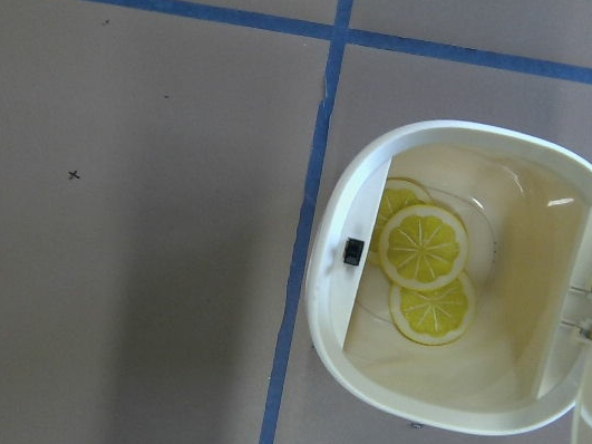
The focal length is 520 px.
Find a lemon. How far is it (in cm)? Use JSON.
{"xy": [432, 318], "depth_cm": 35.9}
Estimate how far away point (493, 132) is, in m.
0.22
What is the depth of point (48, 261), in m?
0.37
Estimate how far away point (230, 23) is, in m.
0.35
